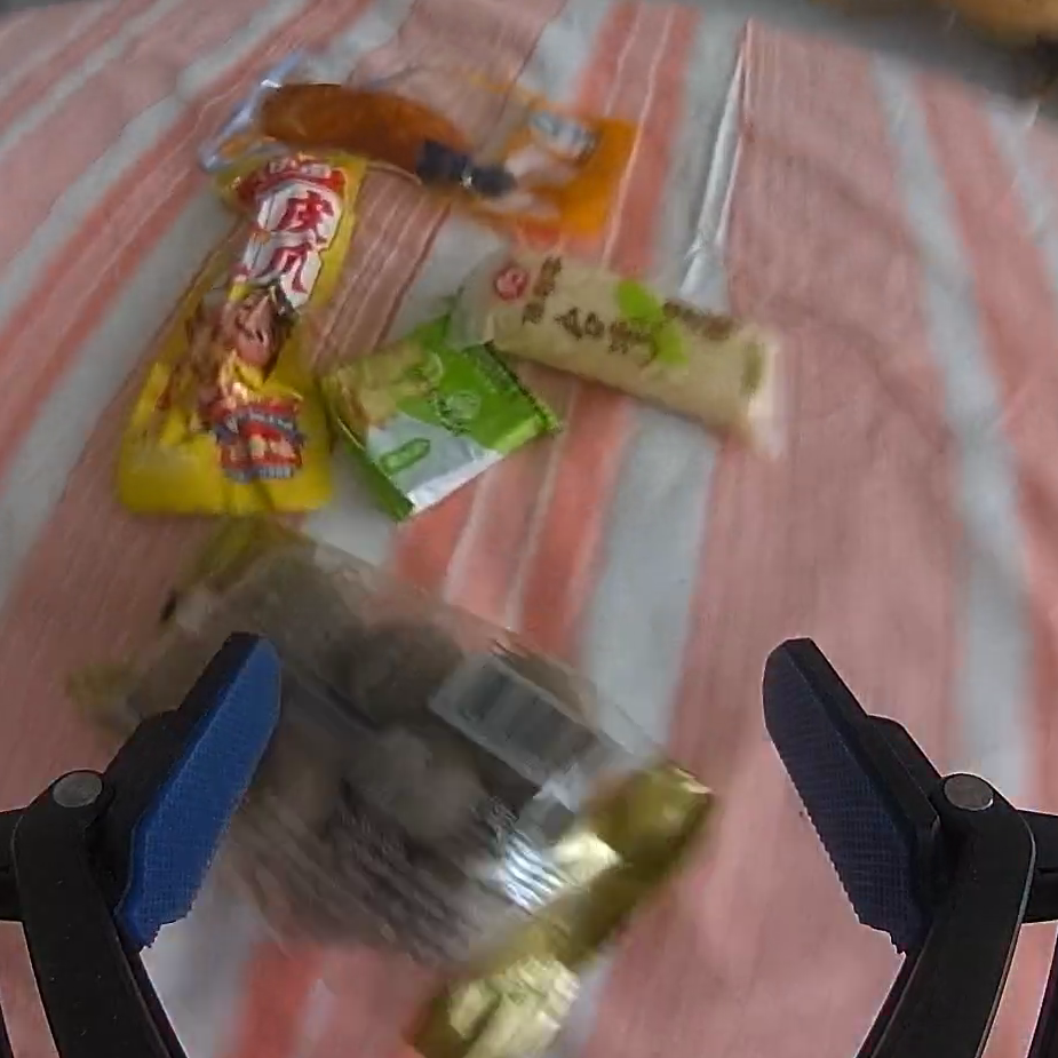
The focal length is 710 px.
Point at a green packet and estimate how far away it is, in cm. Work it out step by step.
Location: (442, 408)
Edges: (353, 456), (504, 361)
Size in the image = √((504 - 353)² + (456 - 361)²) = 178 px
Physical size ≈ 5.1 cm
Distance from the camera = focal length × physical size / size in the image = 710 × 5.1 / 178 = 20.3 cm
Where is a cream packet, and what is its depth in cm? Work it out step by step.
Location: (629, 339)
Edges: (469, 280), (776, 393)
Size in the image = √((776 - 469)² + (393 - 280)²) = 327 px
Physical size ≈ 9.9 cm
Distance from the camera = focal length × physical size / size in the image = 710 × 9.9 / 327 = 21.5 cm
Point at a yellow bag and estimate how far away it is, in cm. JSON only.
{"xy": [248, 350], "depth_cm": 19.6}
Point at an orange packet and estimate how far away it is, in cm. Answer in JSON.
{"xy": [412, 134], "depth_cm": 26.1}
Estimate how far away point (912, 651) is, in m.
0.171
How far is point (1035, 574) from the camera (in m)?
0.182
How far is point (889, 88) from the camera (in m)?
0.335
